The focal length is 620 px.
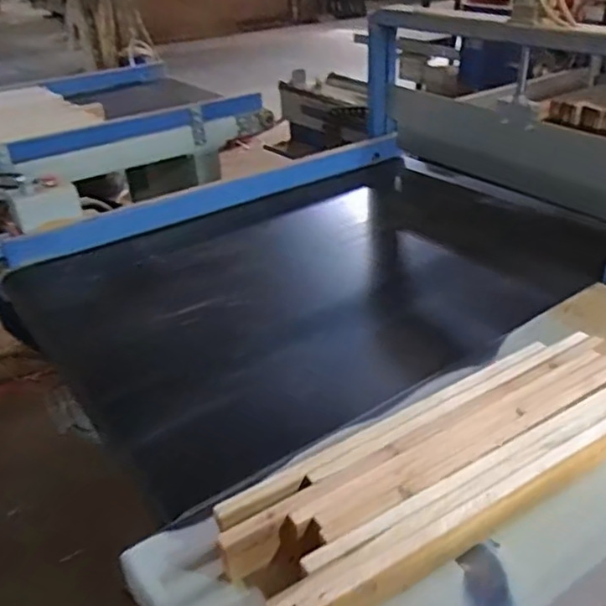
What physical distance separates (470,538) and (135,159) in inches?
72.65

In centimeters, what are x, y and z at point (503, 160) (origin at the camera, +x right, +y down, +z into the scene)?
(54.8, -38.9, 169.3)

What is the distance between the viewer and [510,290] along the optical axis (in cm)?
114.7

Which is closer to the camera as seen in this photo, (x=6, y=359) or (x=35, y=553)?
(x=35, y=553)

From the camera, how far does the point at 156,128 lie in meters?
2.133

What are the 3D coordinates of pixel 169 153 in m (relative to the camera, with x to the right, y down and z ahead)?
(-0.459, -0.515, 2.196)

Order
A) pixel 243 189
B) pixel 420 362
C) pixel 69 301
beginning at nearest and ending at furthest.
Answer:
1. pixel 420 362
2. pixel 69 301
3. pixel 243 189

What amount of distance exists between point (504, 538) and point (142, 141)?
182.2cm

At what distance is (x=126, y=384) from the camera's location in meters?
1.027

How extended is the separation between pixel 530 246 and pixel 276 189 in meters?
0.652

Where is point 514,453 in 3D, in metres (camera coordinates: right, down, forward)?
(0.243, 0.174, 0.701)

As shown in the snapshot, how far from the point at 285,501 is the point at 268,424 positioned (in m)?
0.336

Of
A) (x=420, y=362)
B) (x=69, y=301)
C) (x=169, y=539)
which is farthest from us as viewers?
(x=69, y=301)

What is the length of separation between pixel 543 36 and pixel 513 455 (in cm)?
97.7

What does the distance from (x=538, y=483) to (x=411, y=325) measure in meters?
0.438

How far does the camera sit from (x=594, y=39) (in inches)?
47.67

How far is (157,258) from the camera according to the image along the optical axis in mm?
1352

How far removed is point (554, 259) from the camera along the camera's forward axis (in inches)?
48.49

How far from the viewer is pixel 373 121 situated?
5.776 ft

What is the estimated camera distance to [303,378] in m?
1.016

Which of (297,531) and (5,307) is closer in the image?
(297,531)

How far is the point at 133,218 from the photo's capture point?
1.432 meters

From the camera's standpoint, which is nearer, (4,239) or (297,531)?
(297,531)
